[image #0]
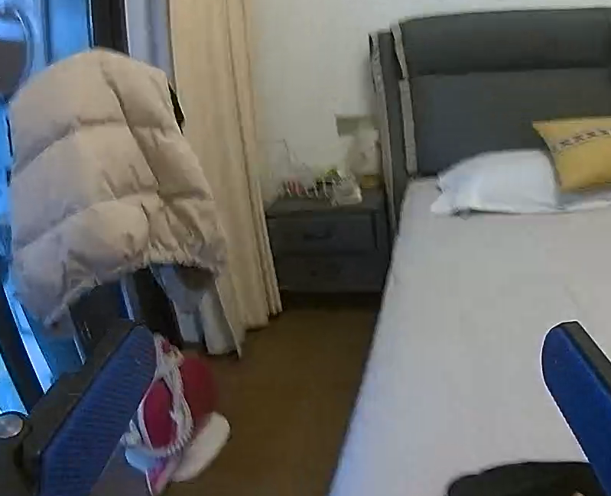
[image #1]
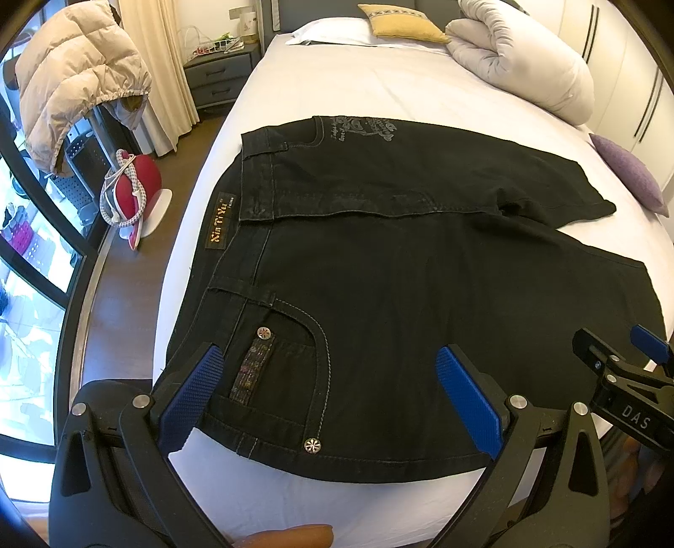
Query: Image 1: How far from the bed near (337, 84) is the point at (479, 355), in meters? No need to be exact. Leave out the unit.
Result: 0.6
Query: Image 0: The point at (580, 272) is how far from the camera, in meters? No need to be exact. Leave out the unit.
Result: 1.1
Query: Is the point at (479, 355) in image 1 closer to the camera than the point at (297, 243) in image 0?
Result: yes
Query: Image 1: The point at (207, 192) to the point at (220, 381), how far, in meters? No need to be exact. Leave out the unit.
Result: 0.2
